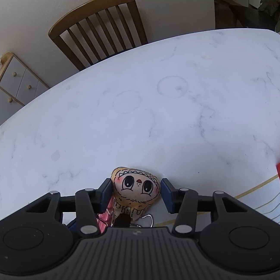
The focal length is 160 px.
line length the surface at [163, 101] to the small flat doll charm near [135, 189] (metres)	0.134
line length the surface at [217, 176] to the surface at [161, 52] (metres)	0.224
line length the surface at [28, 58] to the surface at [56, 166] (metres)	0.927
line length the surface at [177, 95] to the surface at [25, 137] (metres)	0.311
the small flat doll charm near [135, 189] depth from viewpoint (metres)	0.130
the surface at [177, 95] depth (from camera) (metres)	0.215
